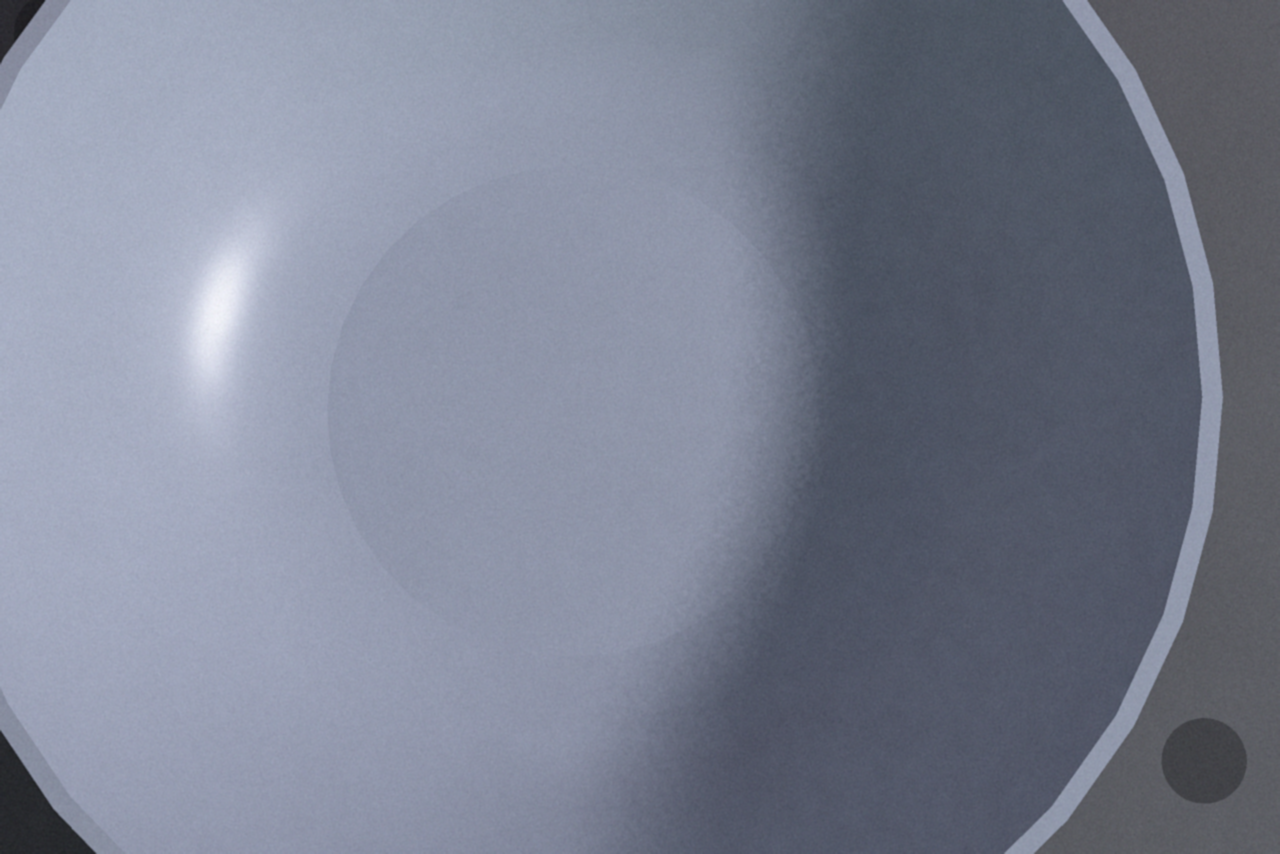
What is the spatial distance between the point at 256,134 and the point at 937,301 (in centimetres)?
11.2

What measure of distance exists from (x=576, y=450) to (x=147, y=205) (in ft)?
0.259

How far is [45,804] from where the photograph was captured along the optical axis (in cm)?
52.3

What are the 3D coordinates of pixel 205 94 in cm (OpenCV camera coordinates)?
(-6.8, -5.2, 50.6)

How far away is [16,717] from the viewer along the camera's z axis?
0.470 m

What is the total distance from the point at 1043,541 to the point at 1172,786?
0.172ft

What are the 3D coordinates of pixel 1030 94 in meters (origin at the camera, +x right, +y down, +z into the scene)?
(0.060, -0.051, 0.493)

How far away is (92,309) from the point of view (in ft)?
1.650

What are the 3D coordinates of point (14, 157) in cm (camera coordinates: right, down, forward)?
(-9.4, -4.0, 48.2)

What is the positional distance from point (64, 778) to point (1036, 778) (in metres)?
0.143

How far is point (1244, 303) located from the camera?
528 mm

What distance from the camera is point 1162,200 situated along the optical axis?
47.5cm

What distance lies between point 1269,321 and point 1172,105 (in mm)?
39

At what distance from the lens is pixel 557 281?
524 mm

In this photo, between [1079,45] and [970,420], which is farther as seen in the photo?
[970,420]

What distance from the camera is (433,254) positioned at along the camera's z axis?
524 millimetres

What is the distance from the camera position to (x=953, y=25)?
0.497 m

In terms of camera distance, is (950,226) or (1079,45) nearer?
(1079,45)

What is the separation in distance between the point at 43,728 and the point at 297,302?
0.087 m

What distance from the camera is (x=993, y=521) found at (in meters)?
0.508
